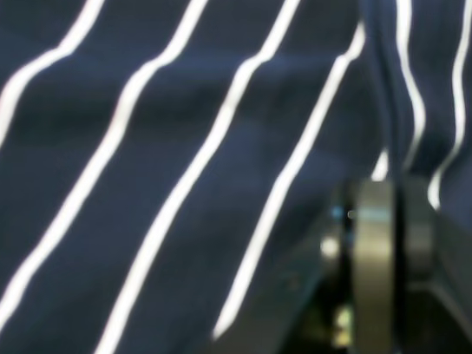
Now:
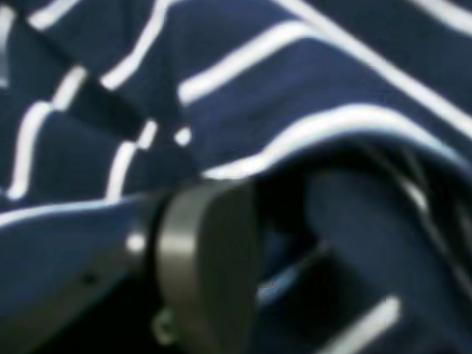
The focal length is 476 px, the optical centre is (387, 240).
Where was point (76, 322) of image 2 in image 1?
on the gripper
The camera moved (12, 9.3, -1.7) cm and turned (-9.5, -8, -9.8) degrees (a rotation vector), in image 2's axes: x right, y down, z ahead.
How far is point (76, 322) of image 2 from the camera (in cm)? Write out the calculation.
Same point in image 1: it moves with the camera, so can't triangulate
Depth ≈ 6.4 cm
